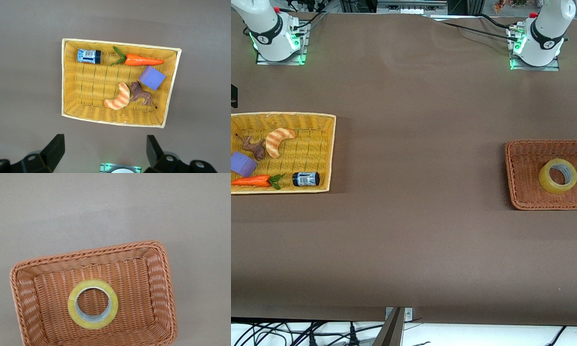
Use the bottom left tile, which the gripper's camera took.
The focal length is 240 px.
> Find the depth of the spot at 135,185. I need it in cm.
The spot at 135,185 sits about 58 cm away.
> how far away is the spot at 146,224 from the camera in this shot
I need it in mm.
580 mm from the camera.
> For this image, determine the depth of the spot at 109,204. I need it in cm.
Maybe 57 cm.
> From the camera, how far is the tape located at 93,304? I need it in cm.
It's 56 cm away.
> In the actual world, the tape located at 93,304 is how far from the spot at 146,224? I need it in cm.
approx 23 cm
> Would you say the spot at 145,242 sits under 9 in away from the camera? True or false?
False
